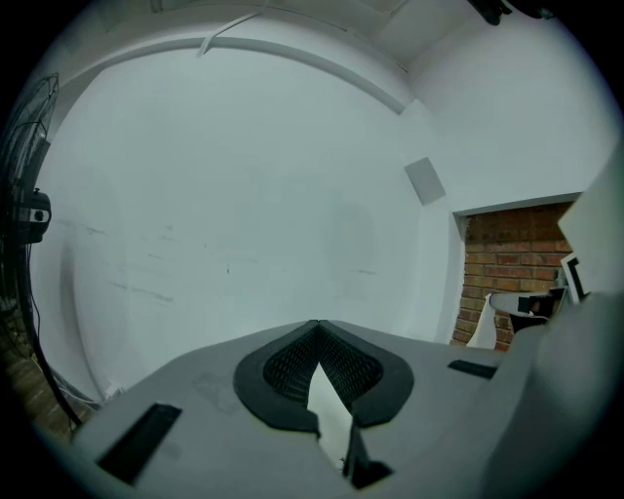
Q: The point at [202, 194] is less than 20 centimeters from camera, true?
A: No.
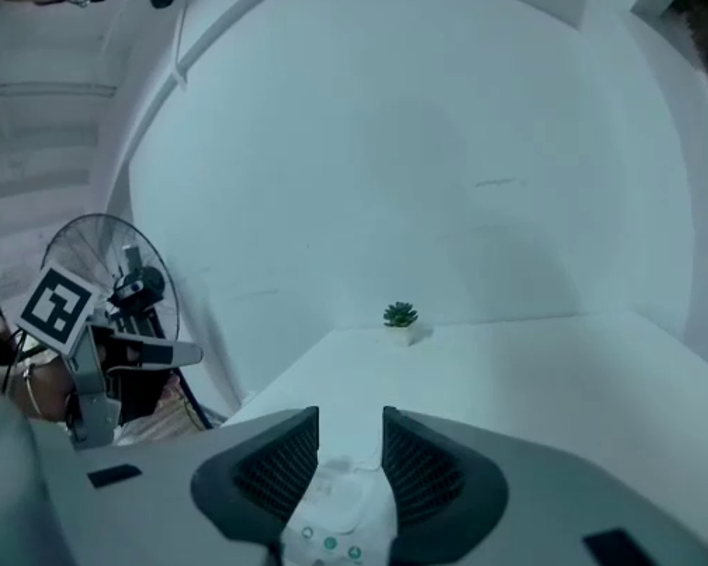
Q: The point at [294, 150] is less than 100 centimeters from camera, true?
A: Yes.
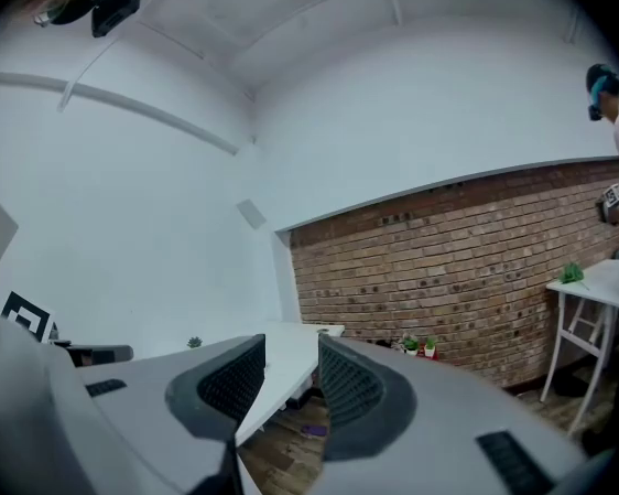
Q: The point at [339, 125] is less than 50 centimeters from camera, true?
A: No.
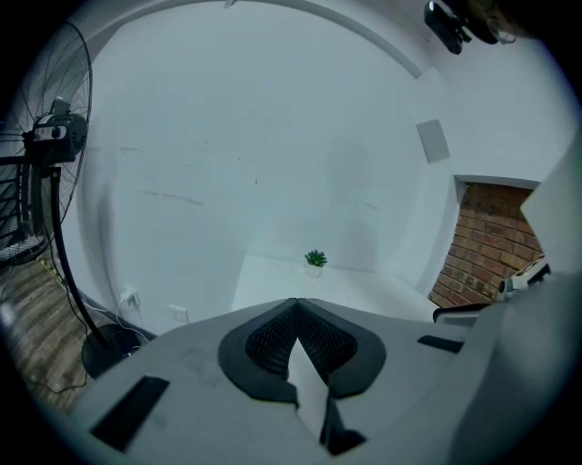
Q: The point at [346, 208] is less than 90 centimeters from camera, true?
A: Yes.
